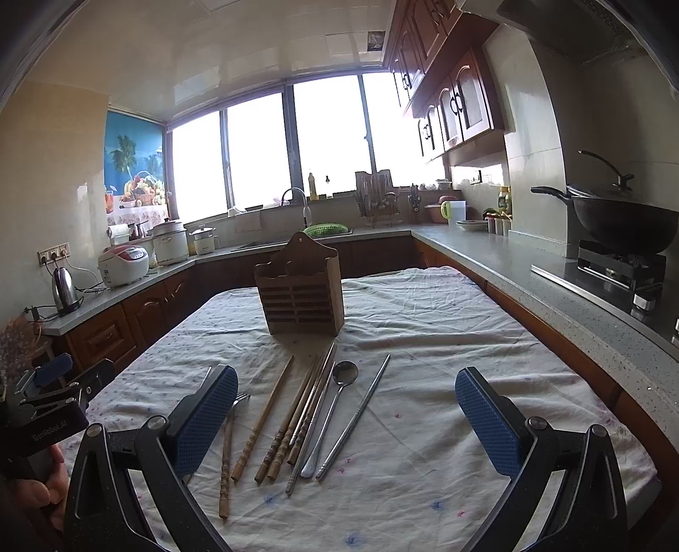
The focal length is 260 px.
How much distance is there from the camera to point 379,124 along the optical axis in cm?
190.4

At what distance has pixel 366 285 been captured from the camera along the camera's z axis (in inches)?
27.97

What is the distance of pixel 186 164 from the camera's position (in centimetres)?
204.1

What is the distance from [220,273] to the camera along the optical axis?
158.8 centimetres

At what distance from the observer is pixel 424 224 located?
165.1 centimetres

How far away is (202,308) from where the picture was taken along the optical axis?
709mm

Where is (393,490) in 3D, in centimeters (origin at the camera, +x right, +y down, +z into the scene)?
(4.1, 16.8, 17.1)

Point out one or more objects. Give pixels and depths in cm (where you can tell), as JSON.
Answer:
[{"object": "wok", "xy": [624, 221]}, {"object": "wooden slotted utensil holder", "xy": [302, 289], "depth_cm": 45.4}, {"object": "white flowered cloth", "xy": [425, 323], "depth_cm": 46.5}, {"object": "metal fork", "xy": [241, 398]}, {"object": "metal spoon", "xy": [340, 393], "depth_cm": 31.3}]

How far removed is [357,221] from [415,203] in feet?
1.523

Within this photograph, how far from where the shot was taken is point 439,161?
6.384 feet

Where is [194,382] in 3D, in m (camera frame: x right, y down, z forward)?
(-0.241, 0.145, 0.350)

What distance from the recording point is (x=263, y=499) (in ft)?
0.550

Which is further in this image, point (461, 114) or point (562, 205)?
point (461, 114)

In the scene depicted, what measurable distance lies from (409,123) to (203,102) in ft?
6.525

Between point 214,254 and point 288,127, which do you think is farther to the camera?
point 288,127

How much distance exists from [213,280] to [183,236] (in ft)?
1.385

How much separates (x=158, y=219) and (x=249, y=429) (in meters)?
2.520

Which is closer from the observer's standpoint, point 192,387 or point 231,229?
point 192,387
